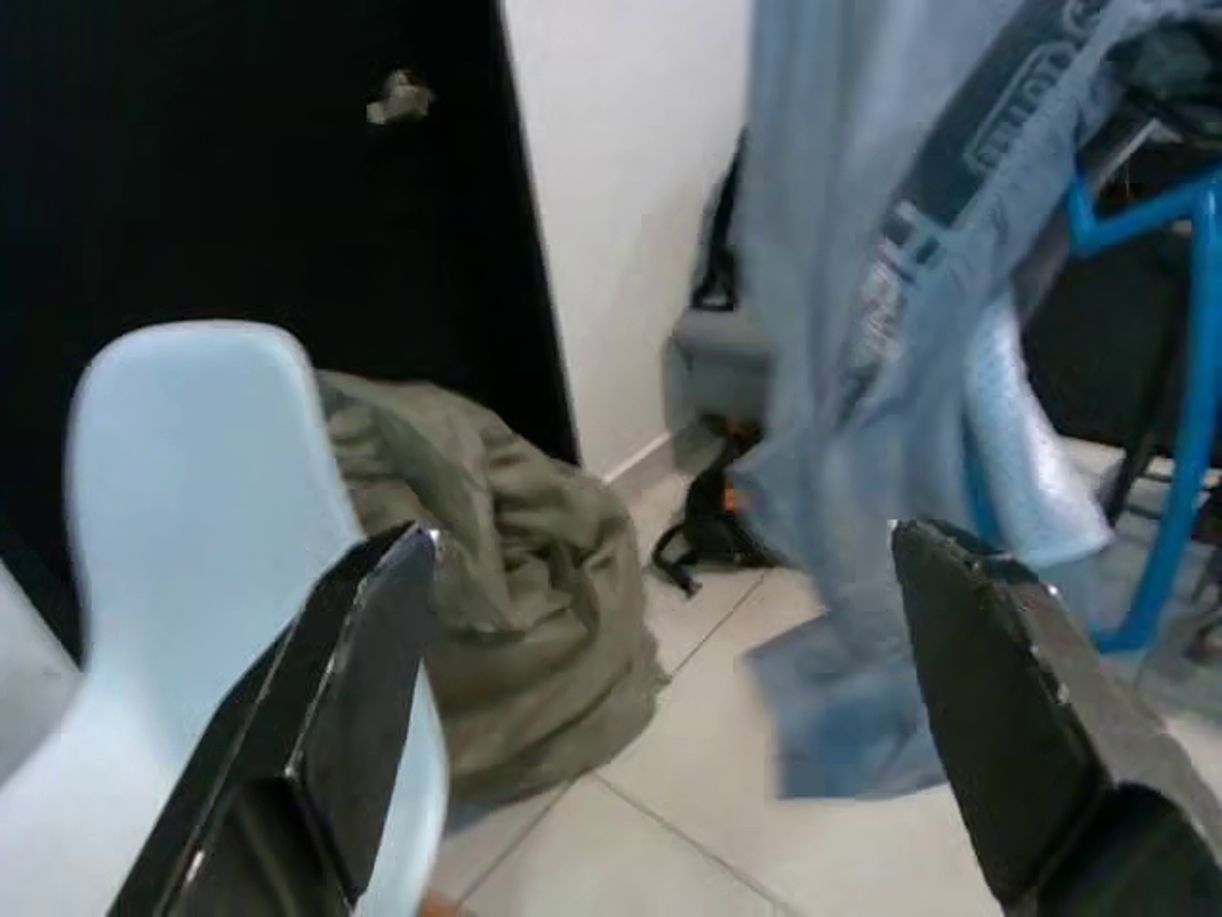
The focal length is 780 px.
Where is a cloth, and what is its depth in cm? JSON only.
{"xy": [541, 660], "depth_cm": 88.5}
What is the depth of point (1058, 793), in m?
0.07
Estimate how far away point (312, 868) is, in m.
0.07
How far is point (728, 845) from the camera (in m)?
0.94
